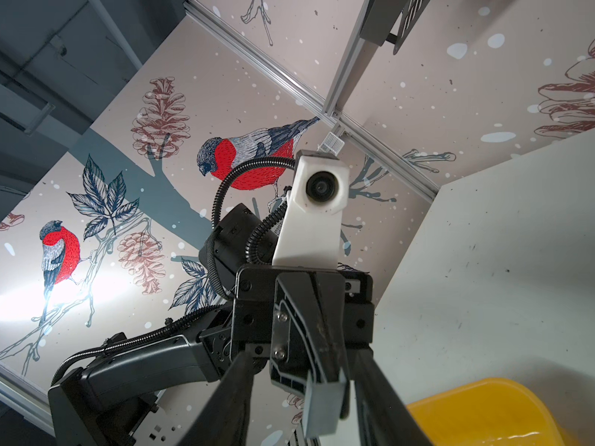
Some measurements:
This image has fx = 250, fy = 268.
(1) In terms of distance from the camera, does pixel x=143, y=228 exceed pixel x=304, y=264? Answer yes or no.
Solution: yes
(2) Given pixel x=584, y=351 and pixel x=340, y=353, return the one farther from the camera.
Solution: pixel x=584, y=351
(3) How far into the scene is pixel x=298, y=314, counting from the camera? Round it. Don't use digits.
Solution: five inches
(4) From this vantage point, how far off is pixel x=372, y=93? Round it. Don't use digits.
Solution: twenty-six inches
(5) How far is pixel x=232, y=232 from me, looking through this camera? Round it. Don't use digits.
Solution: nine inches
